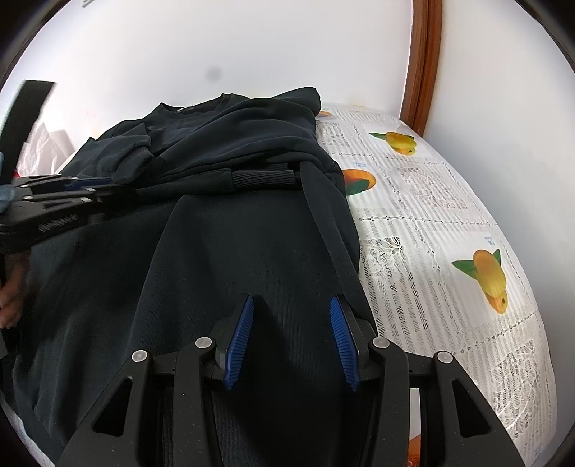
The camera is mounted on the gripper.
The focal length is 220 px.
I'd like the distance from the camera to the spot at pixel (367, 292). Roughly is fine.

Its depth is about 13 centimetres.

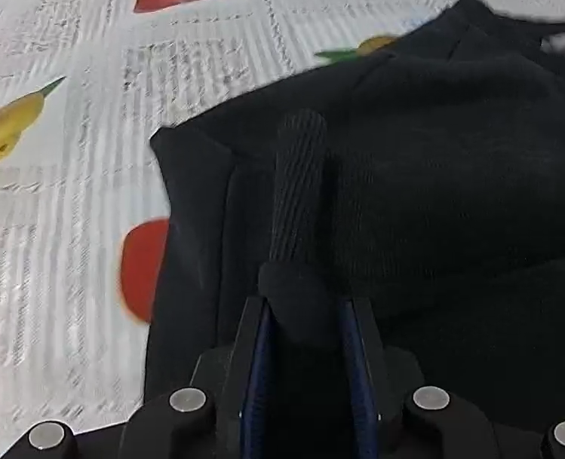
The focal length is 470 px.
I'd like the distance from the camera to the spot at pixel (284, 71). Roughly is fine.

Its depth is about 25 centimetres.

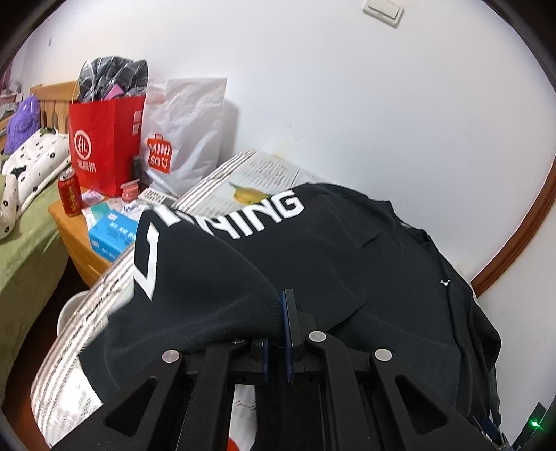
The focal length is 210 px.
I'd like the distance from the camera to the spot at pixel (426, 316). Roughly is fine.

Its depth is about 30 centimetres.

